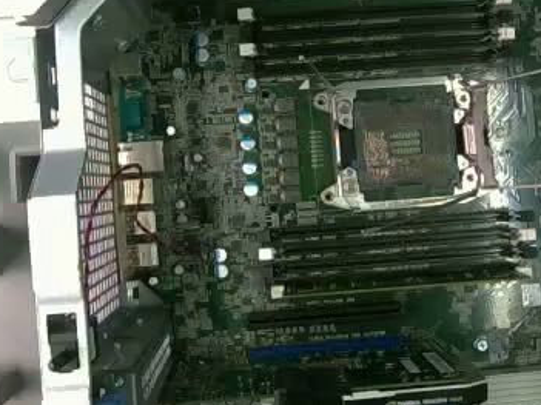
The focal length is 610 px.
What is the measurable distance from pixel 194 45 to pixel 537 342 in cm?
26.6

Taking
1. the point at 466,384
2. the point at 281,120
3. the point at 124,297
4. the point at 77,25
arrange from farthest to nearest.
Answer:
1. the point at 281,120
2. the point at 124,297
3. the point at 466,384
4. the point at 77,25

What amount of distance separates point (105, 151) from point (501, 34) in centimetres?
22.8

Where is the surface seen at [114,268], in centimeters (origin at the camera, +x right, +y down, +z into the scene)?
(-8.0, 3.3, 31.6)

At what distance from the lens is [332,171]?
35.6 centimetres

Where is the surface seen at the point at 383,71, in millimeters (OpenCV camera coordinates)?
(66, -77, 355)

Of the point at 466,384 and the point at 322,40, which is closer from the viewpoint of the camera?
the point at 466,384

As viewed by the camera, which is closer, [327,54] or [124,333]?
[124,333]

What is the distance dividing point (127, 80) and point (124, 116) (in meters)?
0.022

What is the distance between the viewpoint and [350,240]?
1.172 ft

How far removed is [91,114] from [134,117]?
6.0cm

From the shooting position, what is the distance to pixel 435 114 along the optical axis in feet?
1.161

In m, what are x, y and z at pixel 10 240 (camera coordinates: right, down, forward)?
(-0.157, 0.023, 0.369)

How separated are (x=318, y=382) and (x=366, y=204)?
21.4cm

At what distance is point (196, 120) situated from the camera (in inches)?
13.98

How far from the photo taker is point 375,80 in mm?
354

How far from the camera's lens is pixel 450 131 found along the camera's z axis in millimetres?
354

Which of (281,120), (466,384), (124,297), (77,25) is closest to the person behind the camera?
(77,25)

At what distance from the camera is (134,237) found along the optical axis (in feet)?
1.120

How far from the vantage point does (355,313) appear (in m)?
0.359

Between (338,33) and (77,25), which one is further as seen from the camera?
(338,33)

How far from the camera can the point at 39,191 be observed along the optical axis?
0.207 metres

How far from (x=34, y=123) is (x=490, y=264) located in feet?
0.934
